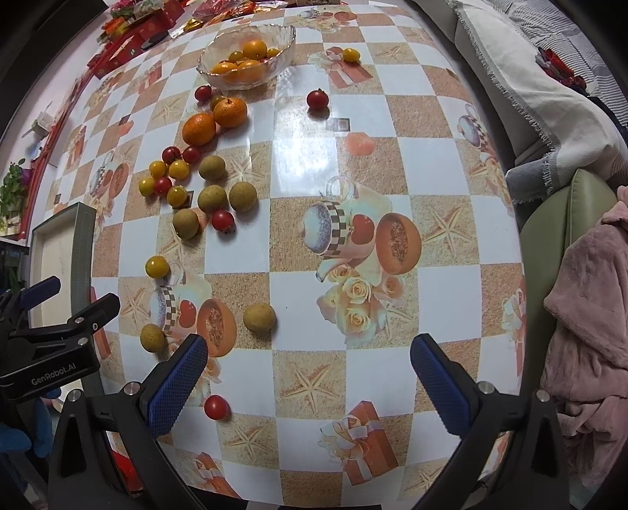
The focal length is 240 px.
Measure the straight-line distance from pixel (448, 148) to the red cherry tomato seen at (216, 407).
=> ~13.1 inches.
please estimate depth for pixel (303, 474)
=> ~6.9 inches.
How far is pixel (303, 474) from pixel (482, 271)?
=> ~10.2 inches.
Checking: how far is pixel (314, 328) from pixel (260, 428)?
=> ~4.4 inches.
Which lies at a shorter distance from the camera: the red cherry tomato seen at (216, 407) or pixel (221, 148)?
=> The red cherry tomato seen at (216, 407).
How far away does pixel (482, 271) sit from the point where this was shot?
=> ~7.0 inches.
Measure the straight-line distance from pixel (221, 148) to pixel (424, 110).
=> ~9.0 inches.
